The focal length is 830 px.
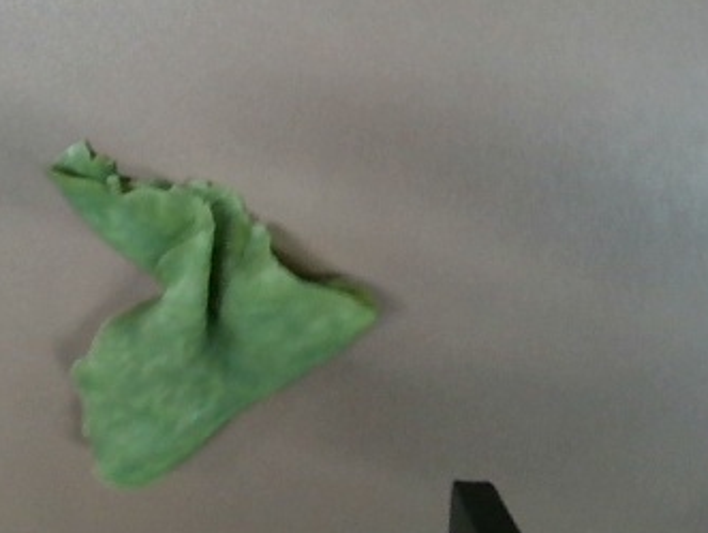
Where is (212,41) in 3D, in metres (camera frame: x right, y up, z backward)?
(-0.047, 0.075, -0.268)

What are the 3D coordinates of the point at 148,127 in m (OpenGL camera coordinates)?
(-0.070, 0.047, -0.274)

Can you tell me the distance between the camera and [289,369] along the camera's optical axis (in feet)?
0.930

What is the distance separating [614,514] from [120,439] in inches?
7.35

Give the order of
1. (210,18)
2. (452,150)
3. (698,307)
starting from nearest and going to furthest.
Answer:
(210,18) < (452,150) < (698,307)

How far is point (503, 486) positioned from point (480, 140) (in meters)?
0.131

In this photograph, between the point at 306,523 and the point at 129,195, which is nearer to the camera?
the point at 129,195

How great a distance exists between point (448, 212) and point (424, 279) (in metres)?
0.025

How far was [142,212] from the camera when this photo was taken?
0.272m

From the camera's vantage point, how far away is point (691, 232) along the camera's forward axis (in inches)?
11.88

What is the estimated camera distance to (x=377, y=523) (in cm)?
32.4

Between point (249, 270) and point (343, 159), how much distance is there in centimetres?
5.1

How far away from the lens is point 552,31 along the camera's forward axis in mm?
277

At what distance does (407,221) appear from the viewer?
29.2 centimetres

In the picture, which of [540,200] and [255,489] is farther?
[255,489]

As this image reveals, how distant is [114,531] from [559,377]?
0.579ft

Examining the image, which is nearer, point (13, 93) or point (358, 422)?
point (13, 93)

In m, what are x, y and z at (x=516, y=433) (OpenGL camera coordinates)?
(0.059, -0.061, -0.318)

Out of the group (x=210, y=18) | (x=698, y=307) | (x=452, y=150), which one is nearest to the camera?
(x=210, y=18)

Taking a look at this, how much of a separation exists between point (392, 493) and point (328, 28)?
17.2 centimetres

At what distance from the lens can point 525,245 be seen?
0.977ft

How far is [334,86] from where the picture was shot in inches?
10.87

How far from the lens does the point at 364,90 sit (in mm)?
277
